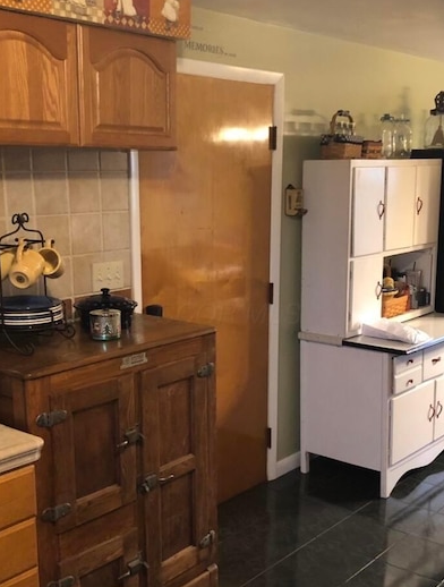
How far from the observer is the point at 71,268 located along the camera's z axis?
285 centimetres

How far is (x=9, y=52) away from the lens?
85.9 inches

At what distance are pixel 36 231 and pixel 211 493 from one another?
114 centimetres

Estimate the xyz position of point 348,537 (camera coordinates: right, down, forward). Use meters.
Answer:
(0.56, 1.09, 3.36)

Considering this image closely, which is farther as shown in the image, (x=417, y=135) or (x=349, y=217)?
(x=417, y=135)

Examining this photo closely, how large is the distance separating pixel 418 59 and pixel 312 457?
2.53 meters

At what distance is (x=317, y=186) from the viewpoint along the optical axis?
3803mm

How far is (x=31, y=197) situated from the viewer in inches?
105

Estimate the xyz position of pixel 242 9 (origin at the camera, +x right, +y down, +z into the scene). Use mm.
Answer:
(90, -1212, 3285)

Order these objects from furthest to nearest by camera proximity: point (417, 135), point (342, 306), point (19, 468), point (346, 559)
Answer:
point (417, 135) > point (342, 306) > point (346, 559) > point (19, 468)

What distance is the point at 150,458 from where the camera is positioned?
2.51 metres

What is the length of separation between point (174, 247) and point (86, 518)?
134cm

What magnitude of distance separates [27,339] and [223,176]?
139 centimetres

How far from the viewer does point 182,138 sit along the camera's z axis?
3265mm

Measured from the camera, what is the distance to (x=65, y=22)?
7.61ft

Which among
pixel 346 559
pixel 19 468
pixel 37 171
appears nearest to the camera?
pixel 19 468

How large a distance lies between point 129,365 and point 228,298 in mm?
1286

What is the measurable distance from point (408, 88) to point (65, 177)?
2.67 meters

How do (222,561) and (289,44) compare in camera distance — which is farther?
(289,44)

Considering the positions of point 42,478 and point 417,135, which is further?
point 417,135

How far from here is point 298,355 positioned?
406 cm

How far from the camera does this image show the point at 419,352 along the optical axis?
3832 millimetres

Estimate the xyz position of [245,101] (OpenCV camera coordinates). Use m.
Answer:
(0.11, -0.88, 3.53)
